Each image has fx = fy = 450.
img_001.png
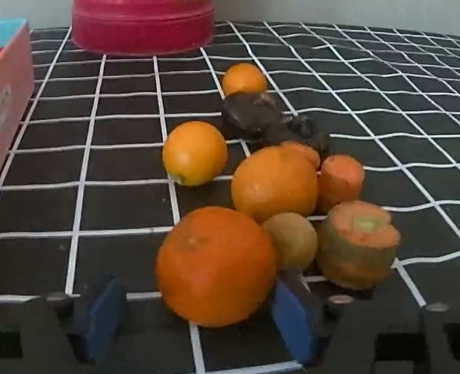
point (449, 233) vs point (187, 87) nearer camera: Point (449, 233).
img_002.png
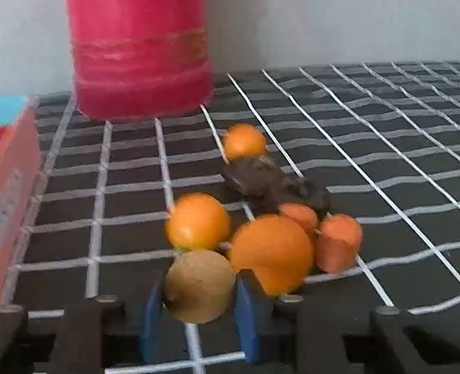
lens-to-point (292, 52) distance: 58.0 centimeters.
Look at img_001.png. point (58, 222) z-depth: 20.1 centimeters.
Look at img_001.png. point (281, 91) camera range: 35.2 centimeters.
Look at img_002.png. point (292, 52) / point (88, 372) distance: 56.5 centimeters.
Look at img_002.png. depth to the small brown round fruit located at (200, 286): 14.7 centimeters.
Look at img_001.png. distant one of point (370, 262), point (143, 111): Point (143, 111).
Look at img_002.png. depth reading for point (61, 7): 49.4 centimeters.
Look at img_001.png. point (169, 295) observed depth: 14.8 centimeters.
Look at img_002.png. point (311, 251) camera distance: 20.6 centimeters.
